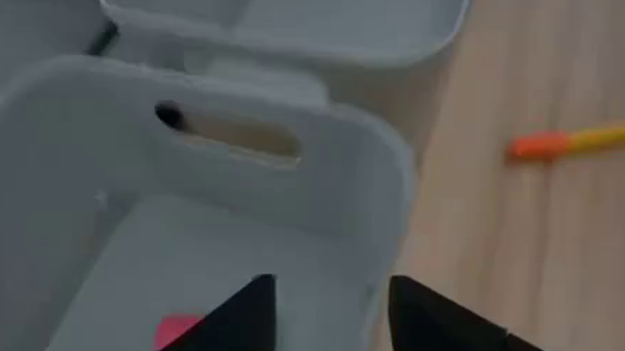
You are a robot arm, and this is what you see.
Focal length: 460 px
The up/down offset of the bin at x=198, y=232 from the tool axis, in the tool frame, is 2.0cm down.
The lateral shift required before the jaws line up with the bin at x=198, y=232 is 5.6cm left.
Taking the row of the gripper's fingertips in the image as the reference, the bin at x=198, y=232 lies above it.
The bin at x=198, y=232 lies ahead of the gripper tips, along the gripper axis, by 9.7cm.
